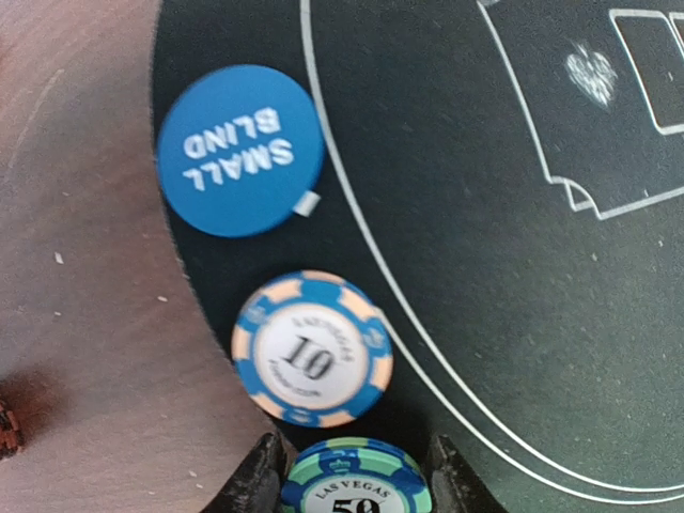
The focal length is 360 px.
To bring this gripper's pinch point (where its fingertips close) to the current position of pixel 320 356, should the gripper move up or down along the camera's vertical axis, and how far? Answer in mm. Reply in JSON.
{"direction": "up", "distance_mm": 31}

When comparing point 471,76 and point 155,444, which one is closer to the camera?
point 471,76

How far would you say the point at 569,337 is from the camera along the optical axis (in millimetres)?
92

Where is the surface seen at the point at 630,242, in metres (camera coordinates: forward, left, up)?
(0.088, -0.086, 0.008)

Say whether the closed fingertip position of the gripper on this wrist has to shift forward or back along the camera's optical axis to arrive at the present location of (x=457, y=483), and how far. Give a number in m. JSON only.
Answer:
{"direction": "back", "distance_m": 0.026}

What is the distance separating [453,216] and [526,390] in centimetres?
5.6

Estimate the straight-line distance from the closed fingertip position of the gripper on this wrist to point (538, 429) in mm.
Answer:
58

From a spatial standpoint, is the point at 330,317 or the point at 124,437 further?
the point at 124,437

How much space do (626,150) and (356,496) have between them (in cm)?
12.6

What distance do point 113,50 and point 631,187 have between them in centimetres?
18.2

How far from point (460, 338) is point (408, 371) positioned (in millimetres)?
17

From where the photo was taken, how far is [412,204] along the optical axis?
3.61 inches

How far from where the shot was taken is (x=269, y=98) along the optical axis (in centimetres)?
8.8

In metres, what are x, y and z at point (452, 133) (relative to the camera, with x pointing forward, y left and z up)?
(0.089, -0.027, 0.036)

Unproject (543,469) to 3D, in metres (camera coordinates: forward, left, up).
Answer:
(0.096, -0.064, -0.068)

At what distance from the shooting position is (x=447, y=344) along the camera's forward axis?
0.094 meters

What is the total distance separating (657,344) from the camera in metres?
0.089

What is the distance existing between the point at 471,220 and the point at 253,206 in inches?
2.27

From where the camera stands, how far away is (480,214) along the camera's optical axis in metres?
0.091

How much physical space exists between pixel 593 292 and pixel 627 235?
0.021 m

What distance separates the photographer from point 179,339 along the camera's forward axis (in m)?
0.102

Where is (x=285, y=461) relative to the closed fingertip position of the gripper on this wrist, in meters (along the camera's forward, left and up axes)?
(0.010, 0.022, -0.009)

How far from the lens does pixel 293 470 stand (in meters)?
0.082

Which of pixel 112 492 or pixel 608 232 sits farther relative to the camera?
pixel 112 492

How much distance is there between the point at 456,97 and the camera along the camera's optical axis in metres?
0.088
